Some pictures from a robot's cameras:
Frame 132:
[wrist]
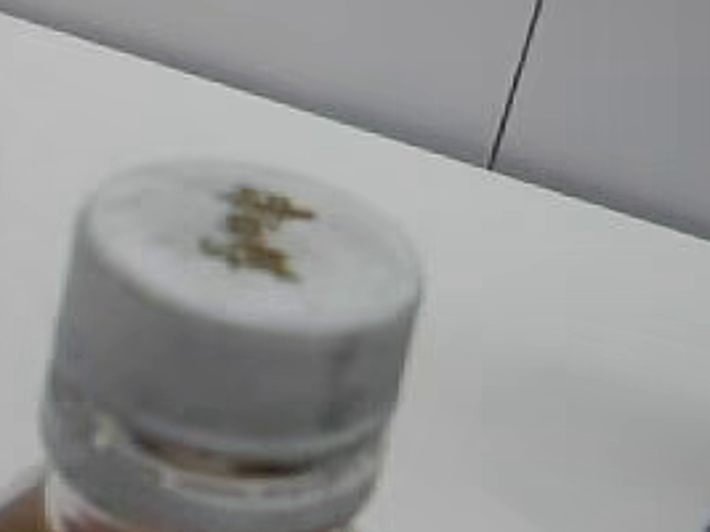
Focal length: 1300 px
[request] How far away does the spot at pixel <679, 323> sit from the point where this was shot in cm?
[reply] 59.1 cm
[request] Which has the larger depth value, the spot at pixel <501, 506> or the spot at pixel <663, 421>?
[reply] The spot at pixel <663, 421>
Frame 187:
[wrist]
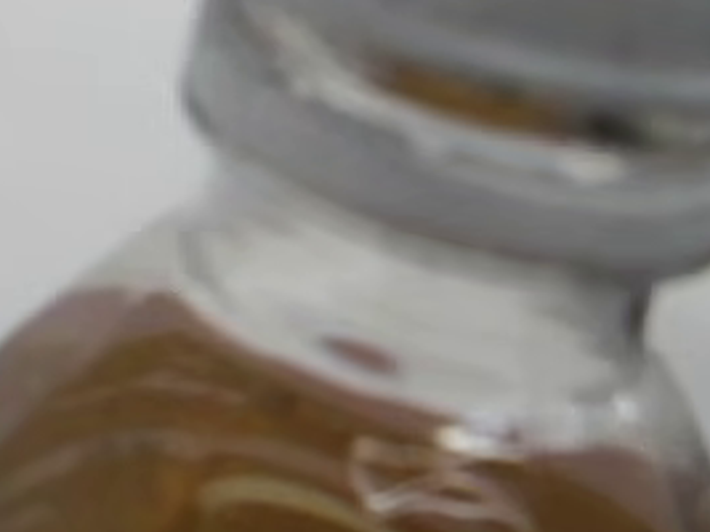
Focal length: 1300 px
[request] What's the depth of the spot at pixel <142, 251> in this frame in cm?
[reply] 42.6 cm
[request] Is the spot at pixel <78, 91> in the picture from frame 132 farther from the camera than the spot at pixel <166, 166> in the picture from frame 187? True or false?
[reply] True
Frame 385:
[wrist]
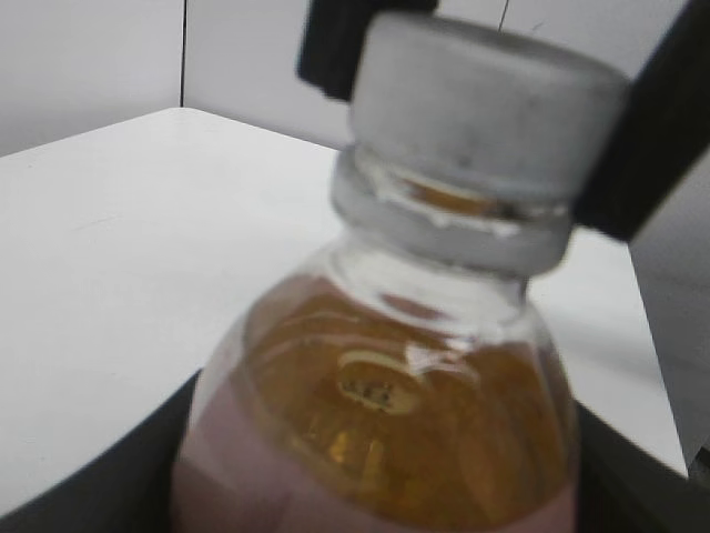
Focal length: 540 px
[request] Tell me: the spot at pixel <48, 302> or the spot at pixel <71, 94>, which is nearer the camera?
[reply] The spot at pixel <48, 302>
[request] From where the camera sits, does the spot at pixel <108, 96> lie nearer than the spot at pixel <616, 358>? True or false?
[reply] False
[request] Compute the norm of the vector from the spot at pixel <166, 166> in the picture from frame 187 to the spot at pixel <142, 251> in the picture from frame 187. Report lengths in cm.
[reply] 7.6 cm
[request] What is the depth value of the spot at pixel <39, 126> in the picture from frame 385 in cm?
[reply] 59.1 cm
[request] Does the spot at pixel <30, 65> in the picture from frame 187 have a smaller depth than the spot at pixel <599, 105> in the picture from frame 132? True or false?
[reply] True
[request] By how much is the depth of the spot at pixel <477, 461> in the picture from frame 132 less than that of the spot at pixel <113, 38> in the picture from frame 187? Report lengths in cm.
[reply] 12.5 cm
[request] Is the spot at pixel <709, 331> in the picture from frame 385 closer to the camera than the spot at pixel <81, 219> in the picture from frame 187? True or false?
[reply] False
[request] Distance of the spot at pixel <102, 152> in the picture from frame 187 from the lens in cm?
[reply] 49.0 cm
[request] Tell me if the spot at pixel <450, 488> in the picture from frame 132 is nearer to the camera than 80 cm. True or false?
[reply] True
